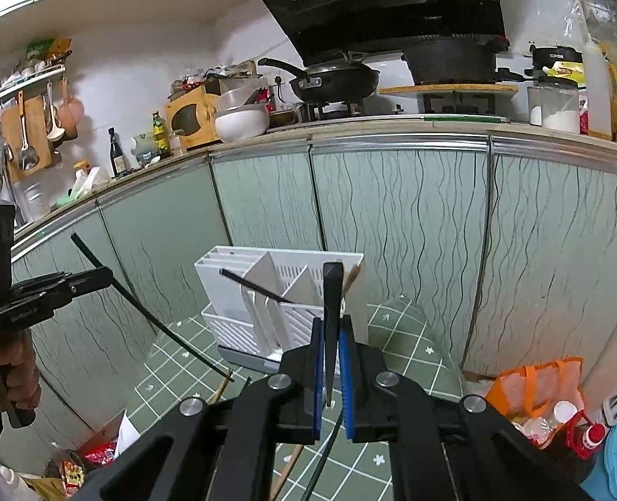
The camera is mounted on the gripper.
The z-distance from the camera to the green checked tablecloth @ (395, 333) is 457 mm.
In camera coordinates, the white utensil caddy @ (257, 319) has a depth of 372 mm.
The camera's distance to the spot at pixel (259, 52) comes out to 1272 mm.
From where the picture was taken, the spot at pixel (266, 72) is about 1307 mm away.
The camera is separated from the black chopstick @ (332, 315) by 107 mm.
Of the spot at pixel (350, 435) and the cabinet doors @ (400, 223), the shallower in depth is the spot at pixel (350, 435).
In this photo, of the spot at pixel (562, 298) and the spot at pixel (282, 73), the more distant one is the spot at pixel (282, 73).
